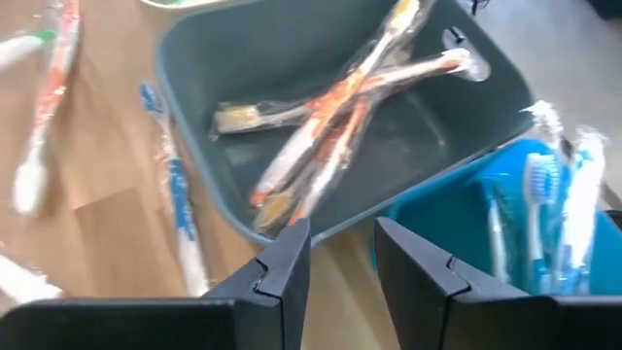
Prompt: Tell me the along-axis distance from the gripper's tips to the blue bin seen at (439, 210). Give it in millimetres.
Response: 114

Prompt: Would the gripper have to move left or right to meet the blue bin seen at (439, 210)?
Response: right

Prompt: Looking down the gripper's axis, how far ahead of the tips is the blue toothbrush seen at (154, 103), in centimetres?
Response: 13.4

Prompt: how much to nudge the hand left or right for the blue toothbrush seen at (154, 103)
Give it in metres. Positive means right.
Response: -0.128

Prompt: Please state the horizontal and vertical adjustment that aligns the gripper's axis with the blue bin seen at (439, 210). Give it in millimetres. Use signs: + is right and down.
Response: [80, 50]

